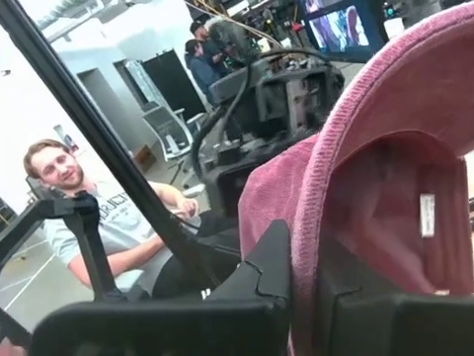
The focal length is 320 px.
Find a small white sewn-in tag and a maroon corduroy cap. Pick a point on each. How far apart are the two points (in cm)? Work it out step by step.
Small white sewn-in tag: pixel (426, 215), depth ≈ 16.4 cm
Maroon corduroy cap: pixel (412, 157), depth ≈ 16.4 cm
Offset across the image ≈ 3.0 cm
Depth offset = 16.4 - 16.4 = 0.0 cm
Straight-line distance = √(offset across the image² + depth offset²) = √(3.0² + 0.0²) = 3.0 cm
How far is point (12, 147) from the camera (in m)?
3.983
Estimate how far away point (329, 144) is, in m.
0.079
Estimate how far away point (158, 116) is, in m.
4.396
